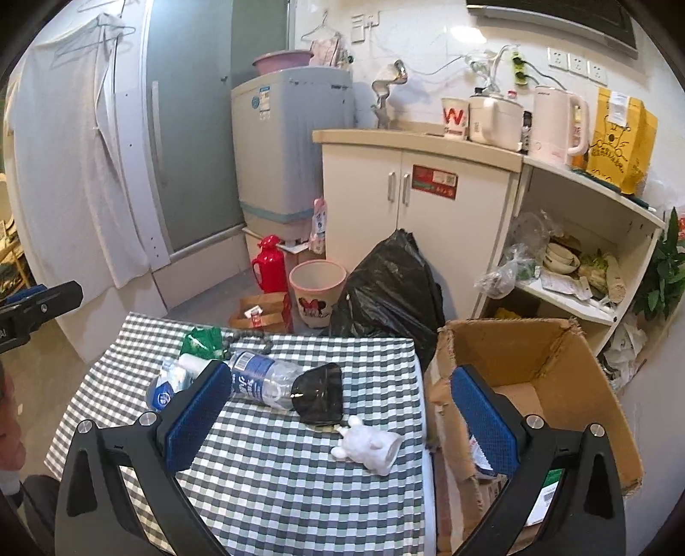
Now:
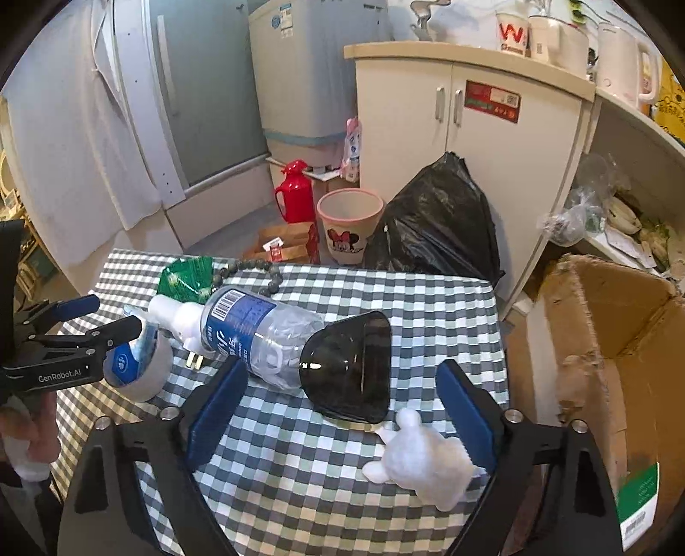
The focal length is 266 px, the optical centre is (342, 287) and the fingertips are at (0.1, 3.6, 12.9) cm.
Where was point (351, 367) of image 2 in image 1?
[320, 395]
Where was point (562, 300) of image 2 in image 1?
[441, 349]
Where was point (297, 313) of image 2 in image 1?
[286, 366]
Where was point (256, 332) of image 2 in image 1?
[265, 378]
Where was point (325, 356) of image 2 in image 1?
[304, 389]
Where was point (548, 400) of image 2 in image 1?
[438, 406]
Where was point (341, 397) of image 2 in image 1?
[315, 412]
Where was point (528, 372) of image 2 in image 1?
[431, 394]
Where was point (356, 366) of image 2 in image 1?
[323, 394]
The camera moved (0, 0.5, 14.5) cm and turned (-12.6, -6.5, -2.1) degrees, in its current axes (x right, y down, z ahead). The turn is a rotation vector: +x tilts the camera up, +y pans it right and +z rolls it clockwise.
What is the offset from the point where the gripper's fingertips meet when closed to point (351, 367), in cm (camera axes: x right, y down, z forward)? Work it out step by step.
Same point in image 1: (320, 395)
Lens distortion: too large to triangulate
Depth by eye ≈ 15.7 cm
Right of the camera ≈ 0.6 cm
Down from the camera ≈ 4.9 cm
Offset = (right, down, depth) - fingertips = (0.6, 4.9, 15.7) - (0.1, 3.6, 12.9) = (0.5, 1.3, 2.8) cm
Would the fingertips close on that exact spot? no
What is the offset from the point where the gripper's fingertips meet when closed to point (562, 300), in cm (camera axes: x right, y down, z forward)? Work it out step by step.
Same point in image 1: (441, 349)
Lens distortion: too large to triangulate
Depth by eye ≈ 12.8 cm
Right of the camera ≈ 14.3 cm
Down from the camera ≈ 0.8 cm
Offset = (right, down, depth) - fingertips = (14.3, 0.8, 12.8) - (0.1, 3.6, 12.9) = (14.2, -2.8, -0.1) cm
Would the fingertips close on that exact spot? no
